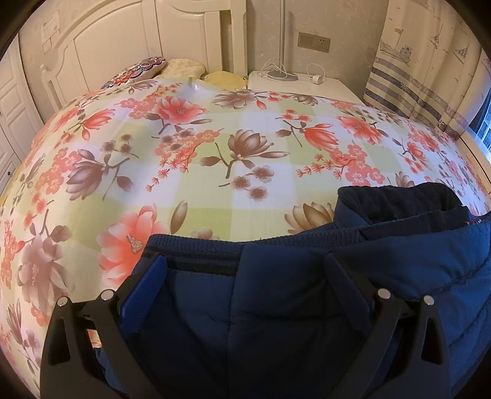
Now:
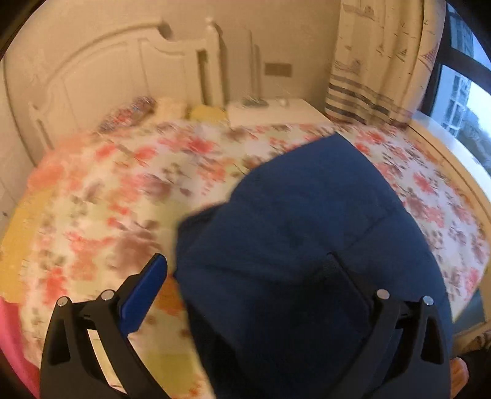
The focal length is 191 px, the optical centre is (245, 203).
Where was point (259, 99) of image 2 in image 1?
[288, 72]
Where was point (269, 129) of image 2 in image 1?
[288, 98]
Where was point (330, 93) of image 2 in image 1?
[372, 78]
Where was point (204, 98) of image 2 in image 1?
[224, 64]
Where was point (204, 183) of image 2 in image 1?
[158, 170]
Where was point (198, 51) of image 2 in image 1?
[221, 12]
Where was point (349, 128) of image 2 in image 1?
[398, 120]
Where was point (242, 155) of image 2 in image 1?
[234, 128]
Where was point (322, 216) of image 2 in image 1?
out of view
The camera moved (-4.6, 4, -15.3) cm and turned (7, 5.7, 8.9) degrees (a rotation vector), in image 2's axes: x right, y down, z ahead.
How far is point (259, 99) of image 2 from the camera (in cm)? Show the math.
Match in image 1: (288, 72)
Lens distortion: too large to triangulate
Estimated depth ~ 105.4 cm
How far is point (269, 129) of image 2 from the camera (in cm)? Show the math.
Match in image 1: (288, 98)
Lens distortion: too large to triangulate
Estimated depth ~ 47.7 cm
